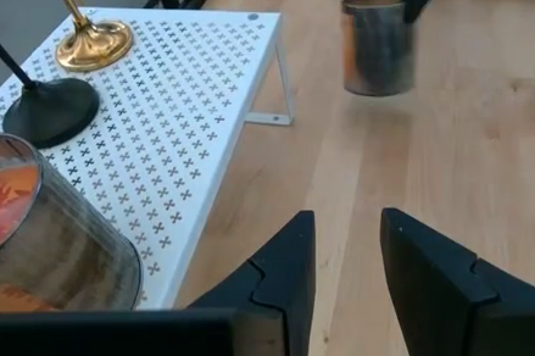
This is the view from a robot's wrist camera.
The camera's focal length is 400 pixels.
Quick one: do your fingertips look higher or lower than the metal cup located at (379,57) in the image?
lower
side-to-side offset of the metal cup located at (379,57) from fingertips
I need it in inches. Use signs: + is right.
2.4
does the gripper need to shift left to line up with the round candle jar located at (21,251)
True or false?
true
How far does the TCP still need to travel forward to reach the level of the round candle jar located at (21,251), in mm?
19
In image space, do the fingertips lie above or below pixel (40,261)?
above
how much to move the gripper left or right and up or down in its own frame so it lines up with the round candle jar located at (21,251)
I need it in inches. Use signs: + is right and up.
-4.3, -0.9
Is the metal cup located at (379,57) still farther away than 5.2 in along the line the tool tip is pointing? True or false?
true
